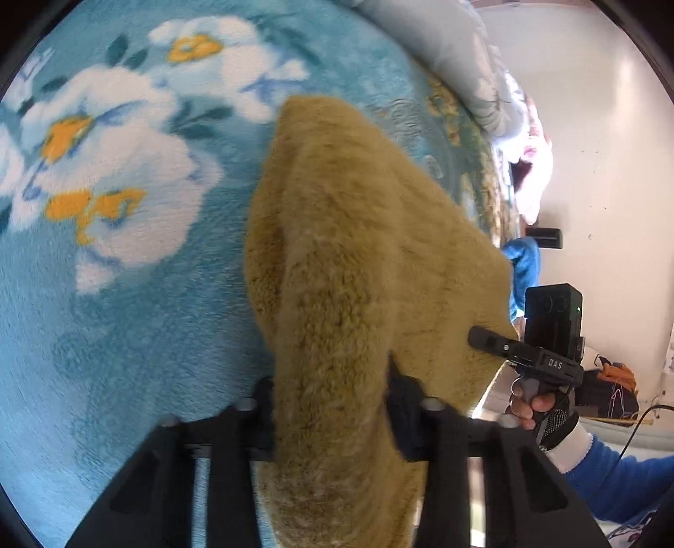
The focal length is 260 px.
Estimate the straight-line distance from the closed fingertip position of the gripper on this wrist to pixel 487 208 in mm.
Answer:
403

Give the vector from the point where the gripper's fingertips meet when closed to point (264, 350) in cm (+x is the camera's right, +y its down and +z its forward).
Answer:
(-3.5, -0.3, -0.8)

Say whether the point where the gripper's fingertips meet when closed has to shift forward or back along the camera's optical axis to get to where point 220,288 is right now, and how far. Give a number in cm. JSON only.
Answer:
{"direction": "back", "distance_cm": 2.5}

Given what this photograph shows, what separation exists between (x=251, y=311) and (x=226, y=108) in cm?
9.9

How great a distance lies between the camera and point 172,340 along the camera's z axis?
0.091 metres

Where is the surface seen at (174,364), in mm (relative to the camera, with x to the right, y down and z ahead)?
(-69, 33, 92)

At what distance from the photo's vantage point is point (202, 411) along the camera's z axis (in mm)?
101

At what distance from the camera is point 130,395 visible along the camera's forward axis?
0.252ft

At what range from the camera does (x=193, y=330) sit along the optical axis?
98 mm

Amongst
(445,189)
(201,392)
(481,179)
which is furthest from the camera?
(481,179)

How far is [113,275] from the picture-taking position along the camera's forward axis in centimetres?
7.2

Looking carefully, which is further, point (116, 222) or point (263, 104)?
point (263, 104)

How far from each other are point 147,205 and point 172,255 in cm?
2.3

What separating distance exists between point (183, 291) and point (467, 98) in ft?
1.464

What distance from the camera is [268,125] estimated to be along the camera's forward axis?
11.0 cm

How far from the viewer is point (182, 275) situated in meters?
0.093

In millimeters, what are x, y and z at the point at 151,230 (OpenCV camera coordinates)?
(-72, -22, 81)

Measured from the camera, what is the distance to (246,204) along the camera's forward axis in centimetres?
10.9

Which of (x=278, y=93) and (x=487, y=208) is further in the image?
(x=487, y=208)

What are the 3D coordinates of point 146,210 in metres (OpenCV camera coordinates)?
(-0.074, -0.030, 0.079)

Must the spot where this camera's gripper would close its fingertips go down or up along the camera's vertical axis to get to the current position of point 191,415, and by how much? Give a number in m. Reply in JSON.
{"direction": "down", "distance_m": 0.025}

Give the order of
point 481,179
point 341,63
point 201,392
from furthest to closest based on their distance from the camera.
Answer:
point 481,179, point 341,63, point 201,392

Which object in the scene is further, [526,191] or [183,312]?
[526,191]

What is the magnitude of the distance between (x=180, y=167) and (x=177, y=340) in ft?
0.238

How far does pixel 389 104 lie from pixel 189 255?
0.645 feet

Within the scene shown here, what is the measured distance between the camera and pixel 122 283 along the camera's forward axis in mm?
75

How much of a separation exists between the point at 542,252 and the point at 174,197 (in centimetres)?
214.0
